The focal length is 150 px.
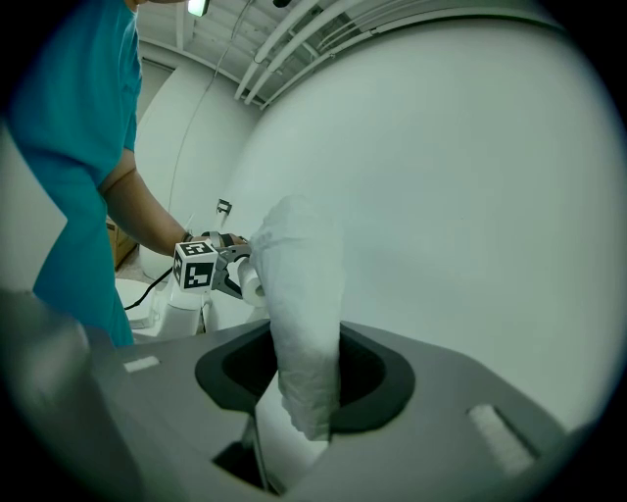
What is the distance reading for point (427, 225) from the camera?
0.22 metres

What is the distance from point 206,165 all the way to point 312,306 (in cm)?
240.3

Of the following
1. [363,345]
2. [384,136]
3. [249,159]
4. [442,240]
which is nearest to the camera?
[363,345]

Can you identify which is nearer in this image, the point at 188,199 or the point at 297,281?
the point at 297,281

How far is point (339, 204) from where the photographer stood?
14.40 inches

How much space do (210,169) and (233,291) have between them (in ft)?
7.12

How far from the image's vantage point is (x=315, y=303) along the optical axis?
8.9 cm

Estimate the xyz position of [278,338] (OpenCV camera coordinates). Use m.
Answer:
(-0.022, 0.061, 0.089)

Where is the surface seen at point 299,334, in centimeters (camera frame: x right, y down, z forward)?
(-0.8, 5.4, 8.4)

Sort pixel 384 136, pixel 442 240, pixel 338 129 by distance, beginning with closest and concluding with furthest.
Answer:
pixel 442 240 < pixel 384 136 < pixel 338 129

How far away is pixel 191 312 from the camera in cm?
60.6

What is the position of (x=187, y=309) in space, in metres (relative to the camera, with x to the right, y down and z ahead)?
(-0.632, 0.312, 0.590)

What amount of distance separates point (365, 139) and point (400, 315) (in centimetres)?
44.2

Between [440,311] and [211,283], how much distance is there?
398 millimetres

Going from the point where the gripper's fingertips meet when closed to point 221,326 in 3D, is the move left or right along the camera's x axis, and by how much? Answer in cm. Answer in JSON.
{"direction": "left", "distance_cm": 54.1}

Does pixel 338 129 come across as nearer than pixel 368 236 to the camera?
No

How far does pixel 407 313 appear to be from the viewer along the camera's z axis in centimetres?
20.8

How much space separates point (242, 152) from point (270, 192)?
1.63 metres

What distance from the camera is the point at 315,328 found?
0.08 m

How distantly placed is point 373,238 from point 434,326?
18.9 cm

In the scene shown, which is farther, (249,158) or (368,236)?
(249,158)

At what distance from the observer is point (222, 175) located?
177.9 cm

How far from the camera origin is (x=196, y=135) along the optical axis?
139.0 centimetres

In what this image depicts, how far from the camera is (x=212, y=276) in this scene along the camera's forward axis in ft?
0.80

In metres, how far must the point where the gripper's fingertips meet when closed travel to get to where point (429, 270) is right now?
0.22

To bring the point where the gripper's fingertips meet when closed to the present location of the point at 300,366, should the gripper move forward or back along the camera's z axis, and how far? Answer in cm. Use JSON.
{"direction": "back", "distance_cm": 2.5}

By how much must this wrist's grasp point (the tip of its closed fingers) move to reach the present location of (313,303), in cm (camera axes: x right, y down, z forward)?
(0.8, -1.9, -1.8)
